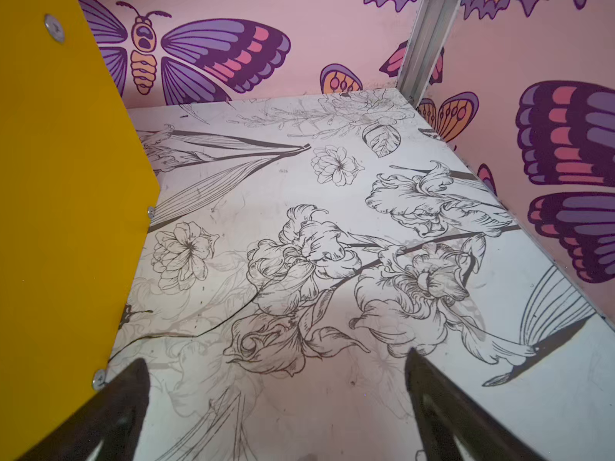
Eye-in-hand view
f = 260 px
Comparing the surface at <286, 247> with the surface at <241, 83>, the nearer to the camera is the surface at <286, 247>.
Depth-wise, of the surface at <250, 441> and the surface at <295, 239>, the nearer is the surface at <250, 441>.
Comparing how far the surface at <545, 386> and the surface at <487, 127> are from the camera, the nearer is the surface at <545, 386>.
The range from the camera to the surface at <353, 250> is 8.8 inches.
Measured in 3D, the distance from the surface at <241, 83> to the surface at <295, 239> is 11.1 inches.
